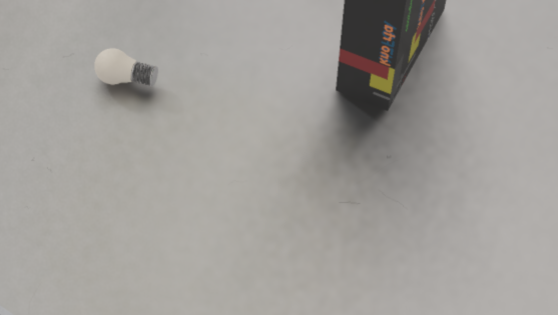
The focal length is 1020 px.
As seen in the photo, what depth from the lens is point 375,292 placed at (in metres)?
0.509

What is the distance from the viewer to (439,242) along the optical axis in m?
0.526

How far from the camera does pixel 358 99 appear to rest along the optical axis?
57.9 centimetres

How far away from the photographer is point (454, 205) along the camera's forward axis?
0.539 metres
